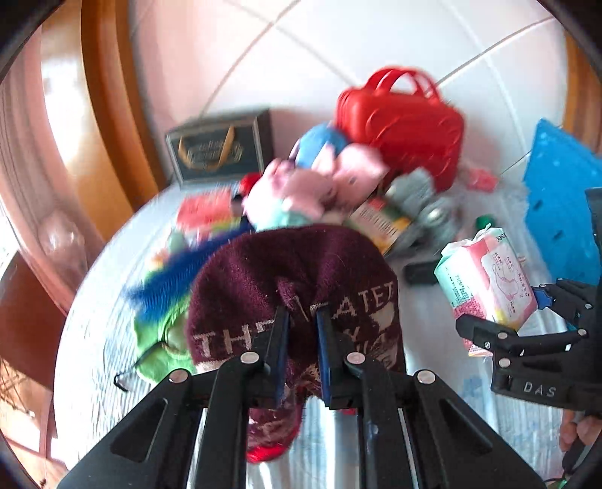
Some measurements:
Given the spot at pixel [160, 338] and the spot at pixel [414, 155], the farther one from the lens is the spot at pixel [414, 155].
Ranking the spot at pixel [233, 310] and the spot at pixel [444, 220] by depth, the farther comes out as the spot at pixel [444, 220].
The camera is separated from the spot at pixel [475, 366] by 21.7 cm.
The estimated depth of the spot at pixel [405, 245] from the camera is 33.4 cm.
Straight-line distance, the spot at pixel [327, 162] to the spot at pixel [405, 245]: 18.6 cm.
